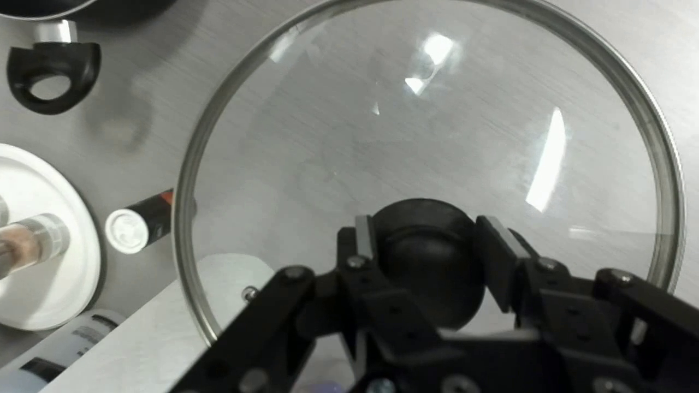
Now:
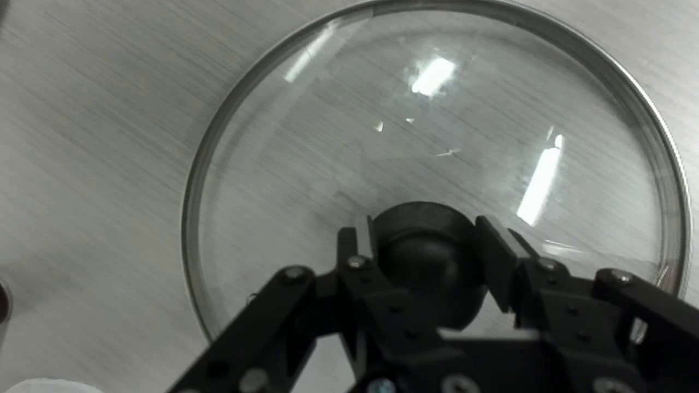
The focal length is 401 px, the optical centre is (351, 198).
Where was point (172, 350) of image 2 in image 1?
[312, 229]
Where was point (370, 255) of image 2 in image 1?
on the gripper
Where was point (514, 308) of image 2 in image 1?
on the gripper
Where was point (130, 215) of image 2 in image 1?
[286, 146]
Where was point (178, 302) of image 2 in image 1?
[317, 199]
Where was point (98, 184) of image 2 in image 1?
[265, 128]
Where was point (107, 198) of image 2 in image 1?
[271, 137]
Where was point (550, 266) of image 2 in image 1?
on the gripper
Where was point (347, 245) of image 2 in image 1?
on the gripper
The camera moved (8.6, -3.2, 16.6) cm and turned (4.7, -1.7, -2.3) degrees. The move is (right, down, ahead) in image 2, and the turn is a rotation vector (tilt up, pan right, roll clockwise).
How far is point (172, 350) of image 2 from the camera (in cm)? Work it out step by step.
Match in image 1: (312, 229)
Lens distortion: small
With the camera's turn undone = (312, 229) rotated by (-4.7, 1.7, 2.3) degrees = (322, 261)
Shift in x = 322 - 172 = 150 px
Pixels from centre = 322 - 351 = -29 px
Depth = (focal length * move right - pixels from centre * move ahead) / shift = (401 * 8.6 - (-29) * 16.6) / 150 = (3448.6 - (-481.4)) / 150 = 3930 / 150 = 26.2 cm
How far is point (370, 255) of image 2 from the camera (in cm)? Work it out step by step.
Match in image 1: it moves with the camera, so can't triangulate
Depth by eye ~ 13.2 cm
